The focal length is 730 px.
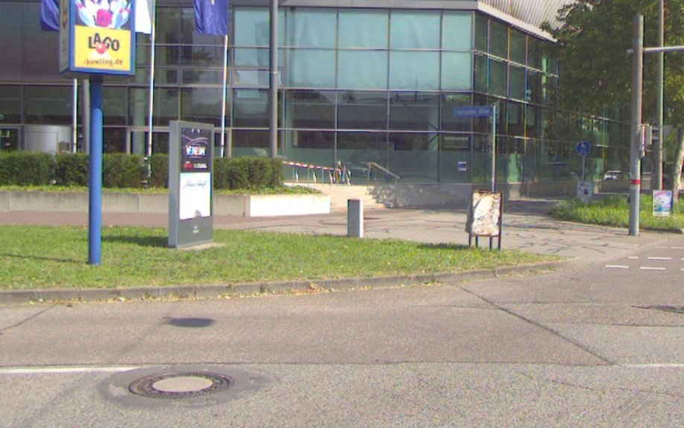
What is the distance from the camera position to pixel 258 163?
79.4 feet

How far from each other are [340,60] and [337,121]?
9.58ft

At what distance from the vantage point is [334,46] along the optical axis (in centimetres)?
3605

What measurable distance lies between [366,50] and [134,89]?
12.4m

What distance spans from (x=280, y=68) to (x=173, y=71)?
5313 millimetres

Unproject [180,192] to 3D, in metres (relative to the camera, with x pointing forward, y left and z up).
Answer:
(14.39, 3.18, 0.41)

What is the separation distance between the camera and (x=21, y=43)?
35.6 meters

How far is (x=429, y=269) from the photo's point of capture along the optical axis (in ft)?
40.0

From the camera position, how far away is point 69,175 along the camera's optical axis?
24140 mm

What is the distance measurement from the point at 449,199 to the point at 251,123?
34.6 feet

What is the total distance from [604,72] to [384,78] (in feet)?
34.5

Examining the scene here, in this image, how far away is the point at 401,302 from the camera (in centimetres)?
970

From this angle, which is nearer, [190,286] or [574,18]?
[190,286]

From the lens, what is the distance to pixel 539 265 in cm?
1411

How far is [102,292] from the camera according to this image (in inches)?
384

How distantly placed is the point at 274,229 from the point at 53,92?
3025cm

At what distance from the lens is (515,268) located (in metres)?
13.5

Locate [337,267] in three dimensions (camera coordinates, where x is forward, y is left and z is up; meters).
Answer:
(11.94, 0.07, -0.83)

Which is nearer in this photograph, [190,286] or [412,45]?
[190,286]

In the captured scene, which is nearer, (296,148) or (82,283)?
(82,283)

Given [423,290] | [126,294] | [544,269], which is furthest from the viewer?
[544,269]

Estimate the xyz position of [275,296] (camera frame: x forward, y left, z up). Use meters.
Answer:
(9.97, 0.90, -1.07)

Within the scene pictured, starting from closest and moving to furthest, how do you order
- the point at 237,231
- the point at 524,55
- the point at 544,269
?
the point at 544,269 → the point at 237,231 → the point at 524,55
